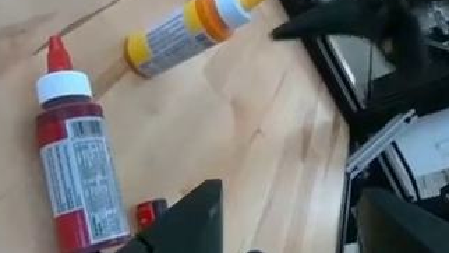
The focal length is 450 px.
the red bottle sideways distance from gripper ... 0.100 metres left.
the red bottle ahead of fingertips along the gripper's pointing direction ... 0.105 metres.
